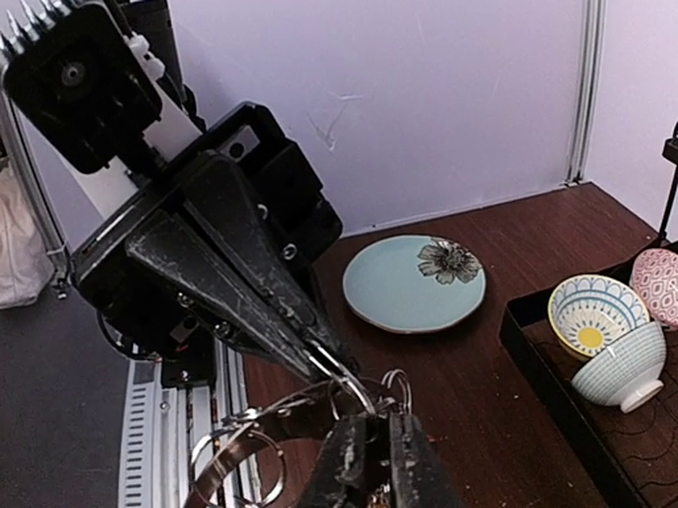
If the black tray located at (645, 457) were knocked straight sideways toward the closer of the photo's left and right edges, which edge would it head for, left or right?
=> Right.
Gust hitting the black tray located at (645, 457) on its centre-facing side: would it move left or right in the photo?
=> Right.
